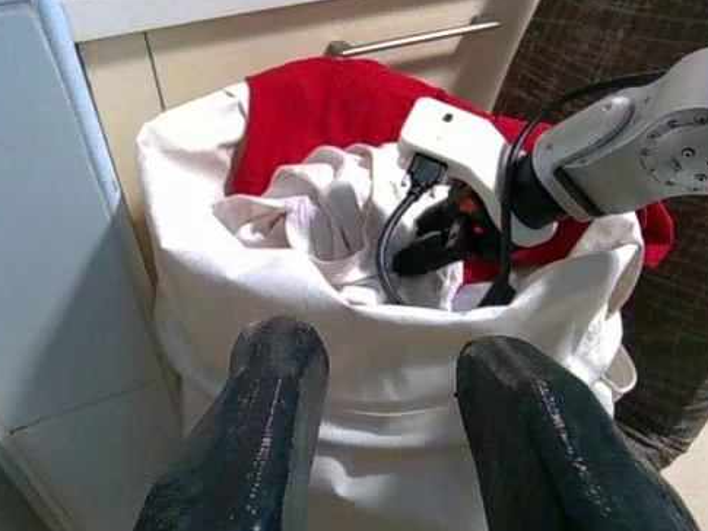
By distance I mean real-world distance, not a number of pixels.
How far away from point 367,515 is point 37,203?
0.902ft

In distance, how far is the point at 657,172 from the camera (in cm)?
30.5

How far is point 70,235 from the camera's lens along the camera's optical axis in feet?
1.245

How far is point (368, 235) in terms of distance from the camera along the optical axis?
0.426 metres

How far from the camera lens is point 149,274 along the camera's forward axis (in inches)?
16.83

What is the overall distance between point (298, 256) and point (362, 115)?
0.829ft

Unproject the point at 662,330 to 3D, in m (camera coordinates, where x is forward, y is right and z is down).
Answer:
(0.608, 0.312, 0.066)

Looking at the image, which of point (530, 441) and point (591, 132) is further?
point (591, 132)

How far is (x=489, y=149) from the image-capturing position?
0.372 m

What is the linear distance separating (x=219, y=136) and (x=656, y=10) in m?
0.451

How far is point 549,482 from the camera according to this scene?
65 mm

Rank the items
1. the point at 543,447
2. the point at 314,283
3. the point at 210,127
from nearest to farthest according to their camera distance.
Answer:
the point at 543,447 → the point at 314,283 → the point at 210,127

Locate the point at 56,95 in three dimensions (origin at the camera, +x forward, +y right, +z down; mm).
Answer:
(324, -162, -93)

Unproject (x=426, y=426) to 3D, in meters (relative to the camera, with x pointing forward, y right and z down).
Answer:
(0.340, 0.042, 0.093)

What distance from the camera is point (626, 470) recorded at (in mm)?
63

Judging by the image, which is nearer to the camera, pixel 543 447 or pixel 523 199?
pixel 543 447

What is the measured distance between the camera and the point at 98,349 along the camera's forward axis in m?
0.445

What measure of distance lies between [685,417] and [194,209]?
534 mm

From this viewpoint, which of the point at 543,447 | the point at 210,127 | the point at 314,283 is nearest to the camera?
the point at 543,447

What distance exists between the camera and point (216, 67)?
57.3cm

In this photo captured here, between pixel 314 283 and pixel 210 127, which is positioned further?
pixel 210 127

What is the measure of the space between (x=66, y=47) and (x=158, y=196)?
0.097m

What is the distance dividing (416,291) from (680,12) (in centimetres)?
40.7
